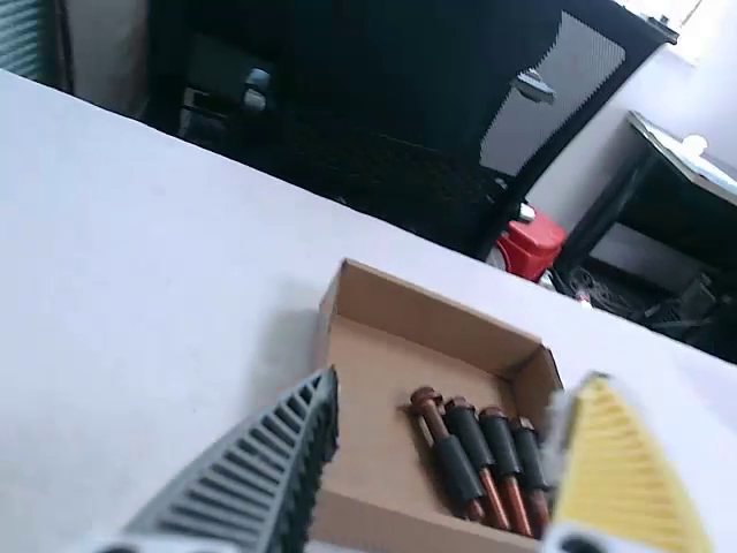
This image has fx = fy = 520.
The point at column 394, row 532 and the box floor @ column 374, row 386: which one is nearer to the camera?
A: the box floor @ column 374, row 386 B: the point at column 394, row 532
B: the point at column 394, row 532
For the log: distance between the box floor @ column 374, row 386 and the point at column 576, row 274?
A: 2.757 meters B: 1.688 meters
B: 1.688 meters
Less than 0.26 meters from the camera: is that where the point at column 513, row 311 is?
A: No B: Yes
A: No
